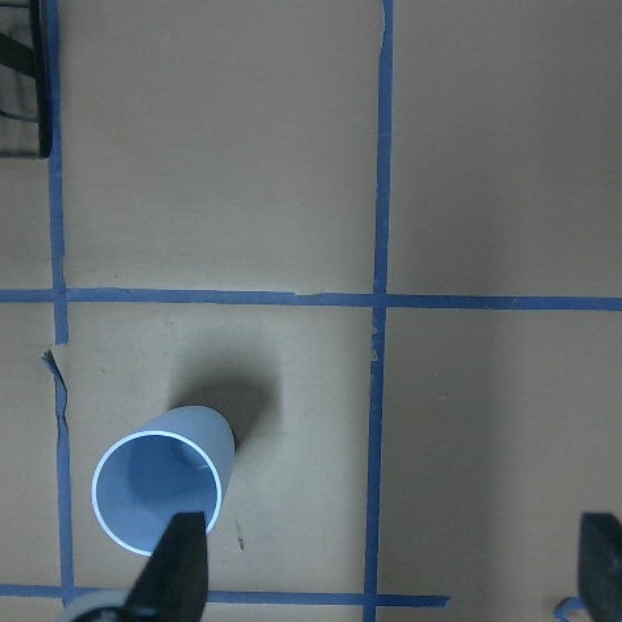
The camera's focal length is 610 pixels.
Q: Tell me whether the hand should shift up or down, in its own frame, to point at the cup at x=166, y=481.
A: down
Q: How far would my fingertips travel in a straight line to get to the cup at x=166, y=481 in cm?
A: 33.1 cm
